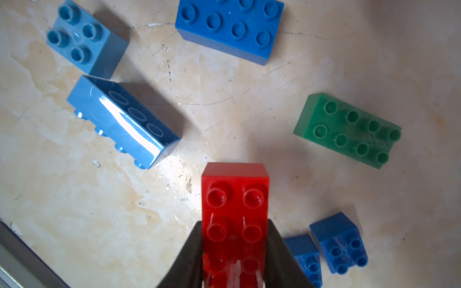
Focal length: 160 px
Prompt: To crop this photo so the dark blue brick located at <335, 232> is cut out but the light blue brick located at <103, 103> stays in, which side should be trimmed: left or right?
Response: right

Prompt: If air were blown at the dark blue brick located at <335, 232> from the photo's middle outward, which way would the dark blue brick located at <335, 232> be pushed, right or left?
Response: right

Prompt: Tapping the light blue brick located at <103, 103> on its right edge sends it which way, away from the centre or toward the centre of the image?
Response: away from the centre

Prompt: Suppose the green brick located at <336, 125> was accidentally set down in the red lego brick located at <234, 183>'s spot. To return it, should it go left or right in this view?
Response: right

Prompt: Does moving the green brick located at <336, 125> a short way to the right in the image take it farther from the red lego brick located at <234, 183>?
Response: yes

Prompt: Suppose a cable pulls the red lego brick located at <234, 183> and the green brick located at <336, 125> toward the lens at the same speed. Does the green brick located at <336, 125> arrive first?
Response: no

